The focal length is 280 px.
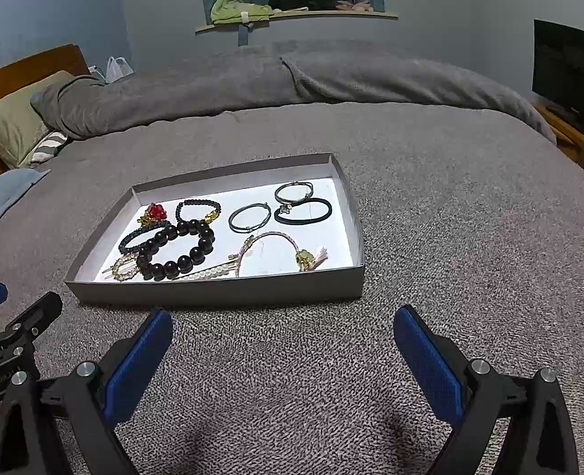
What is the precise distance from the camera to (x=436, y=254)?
0.745 feet

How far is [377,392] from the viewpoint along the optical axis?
144mm

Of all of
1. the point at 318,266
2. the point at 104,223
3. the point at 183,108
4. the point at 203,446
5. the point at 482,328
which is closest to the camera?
the point at 203,446

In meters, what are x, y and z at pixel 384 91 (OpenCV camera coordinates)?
(0.236, -0.367, 0.600)

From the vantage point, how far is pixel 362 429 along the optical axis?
0.413ft

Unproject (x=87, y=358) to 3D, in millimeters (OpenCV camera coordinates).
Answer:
(-180, 109, 177)

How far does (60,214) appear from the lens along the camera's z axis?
389 millimetres

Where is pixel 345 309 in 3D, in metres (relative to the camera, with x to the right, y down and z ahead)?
(0.041, 0.054, 0.199)

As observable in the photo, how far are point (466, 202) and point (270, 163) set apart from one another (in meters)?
0.247

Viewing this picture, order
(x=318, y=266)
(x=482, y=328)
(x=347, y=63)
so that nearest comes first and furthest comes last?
(x=482, y=328)
(x=318, y=266)
(x=347, y=63)

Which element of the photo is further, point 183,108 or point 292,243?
point 183,108

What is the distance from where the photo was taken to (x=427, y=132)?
44.8 cm

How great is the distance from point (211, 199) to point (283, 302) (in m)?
0.198

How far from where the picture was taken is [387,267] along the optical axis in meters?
0.225

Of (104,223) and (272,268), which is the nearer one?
(272,268)

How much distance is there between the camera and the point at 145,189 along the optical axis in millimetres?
353

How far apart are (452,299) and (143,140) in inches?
28.48

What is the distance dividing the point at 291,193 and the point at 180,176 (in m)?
0.153

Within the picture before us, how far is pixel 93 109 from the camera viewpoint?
2.478ft

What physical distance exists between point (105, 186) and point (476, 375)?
1.908 feet

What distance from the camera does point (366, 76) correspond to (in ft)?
1.961

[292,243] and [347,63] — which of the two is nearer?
[292,243]

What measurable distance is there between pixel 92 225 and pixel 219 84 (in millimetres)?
531
